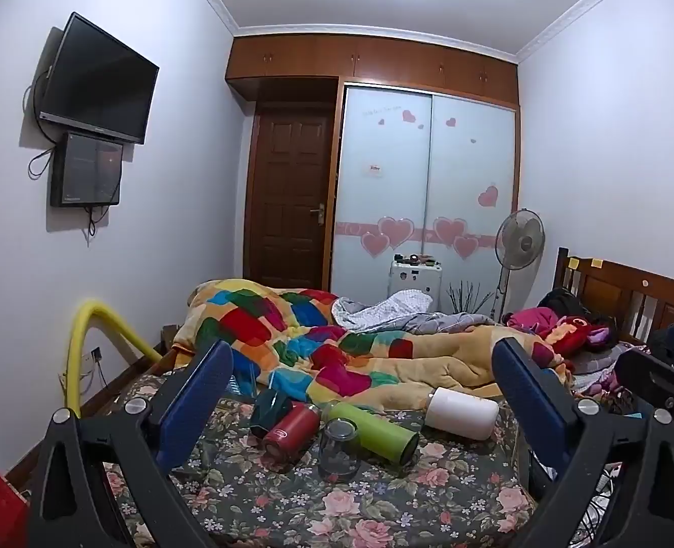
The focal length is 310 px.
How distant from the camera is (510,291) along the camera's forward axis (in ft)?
7.761

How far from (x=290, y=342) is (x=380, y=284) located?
1481 mm

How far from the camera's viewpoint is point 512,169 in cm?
221.3

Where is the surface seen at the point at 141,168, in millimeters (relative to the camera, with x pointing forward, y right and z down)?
(1424, -1112, -562)

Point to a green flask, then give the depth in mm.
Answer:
(374, 431), 486 mm

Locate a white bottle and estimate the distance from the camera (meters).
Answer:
(460, 412), 0.509 meters

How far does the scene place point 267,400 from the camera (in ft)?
1.809

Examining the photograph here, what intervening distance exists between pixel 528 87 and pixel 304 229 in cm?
248.1

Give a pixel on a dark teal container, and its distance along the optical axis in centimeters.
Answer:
(270,410), 53.0 centimeters

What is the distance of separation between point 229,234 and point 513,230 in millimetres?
2495

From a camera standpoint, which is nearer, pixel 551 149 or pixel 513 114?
pixel 551 149

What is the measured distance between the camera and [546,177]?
1791 millimetres

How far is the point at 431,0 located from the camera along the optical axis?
56.89 inches

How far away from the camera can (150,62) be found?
3.652 feet

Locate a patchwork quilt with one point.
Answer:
(341, 346)

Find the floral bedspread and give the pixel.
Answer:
(310, 518)

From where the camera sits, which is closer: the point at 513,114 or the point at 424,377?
the point at 424,377

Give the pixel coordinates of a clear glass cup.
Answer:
[339, 447]

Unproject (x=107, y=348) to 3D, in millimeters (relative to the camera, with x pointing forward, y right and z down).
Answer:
(1243, -1180, 401)

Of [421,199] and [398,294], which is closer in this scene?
[398,294]

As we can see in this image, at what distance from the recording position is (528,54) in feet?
5.742

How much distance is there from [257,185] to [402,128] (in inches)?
61.13

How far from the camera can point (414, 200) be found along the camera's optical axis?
2.350 metres
